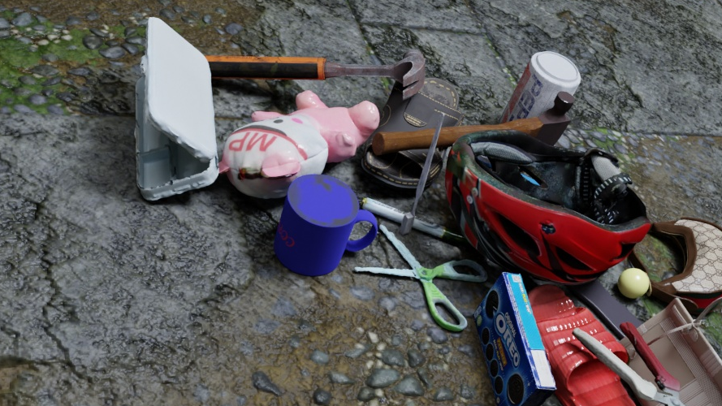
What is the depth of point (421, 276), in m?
0.885
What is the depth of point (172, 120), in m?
0.787
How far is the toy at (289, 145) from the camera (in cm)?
90.1
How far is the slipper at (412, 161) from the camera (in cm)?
102.4
